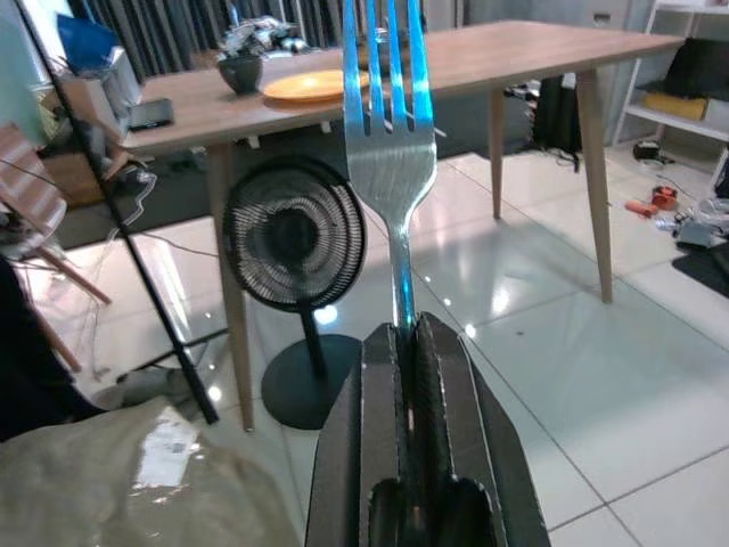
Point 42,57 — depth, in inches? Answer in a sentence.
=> Point 42,57 has a depth from the camera of 31 inches.
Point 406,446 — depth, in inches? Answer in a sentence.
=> Point 406,446 has a depth from the camera of 3 inches.
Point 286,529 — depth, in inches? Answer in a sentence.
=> Point 286,529 has a depth from the camera of 24 inches.
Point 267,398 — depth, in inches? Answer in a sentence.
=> Point 267,398 has a depth from the camera of 45 inches.
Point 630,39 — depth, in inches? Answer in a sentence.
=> Point 630,39 has a depth from the camera of 39 inches.
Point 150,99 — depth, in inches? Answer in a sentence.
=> Point 150,99 has a depth from the camera of 40 inches.
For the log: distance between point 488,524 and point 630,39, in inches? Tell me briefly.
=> Straight-line distance, point 488,524 to point 630,39: 47 inches.
